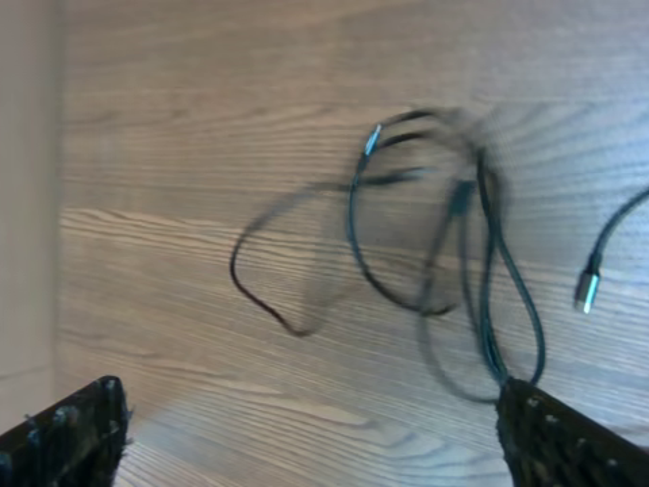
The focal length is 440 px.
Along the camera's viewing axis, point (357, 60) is 0.40 m out.
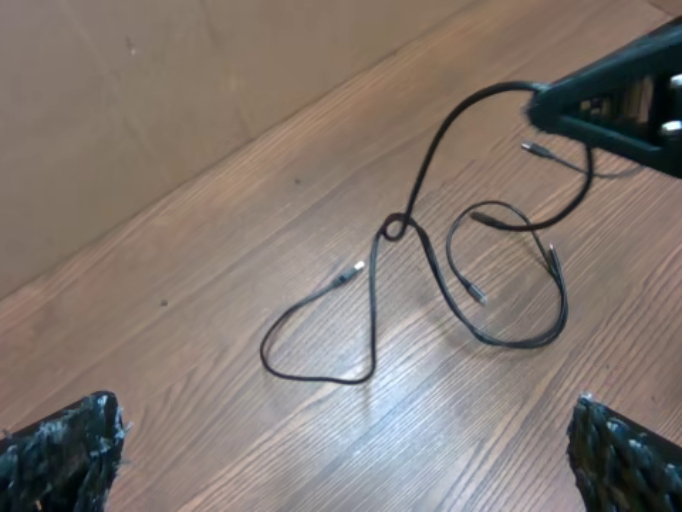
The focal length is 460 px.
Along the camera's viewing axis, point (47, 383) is 0.59 m out.
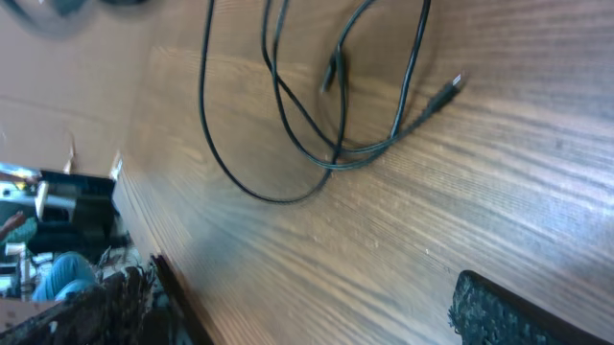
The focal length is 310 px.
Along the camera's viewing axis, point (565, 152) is 0.18 m out.
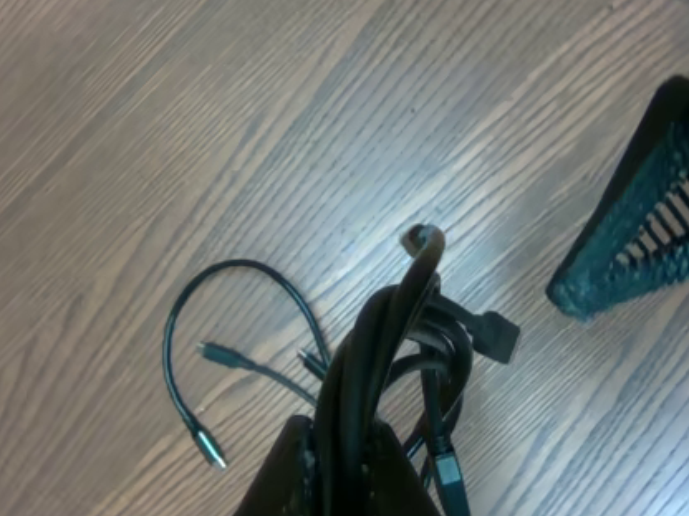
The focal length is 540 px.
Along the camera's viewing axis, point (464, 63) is 0.37 m out.
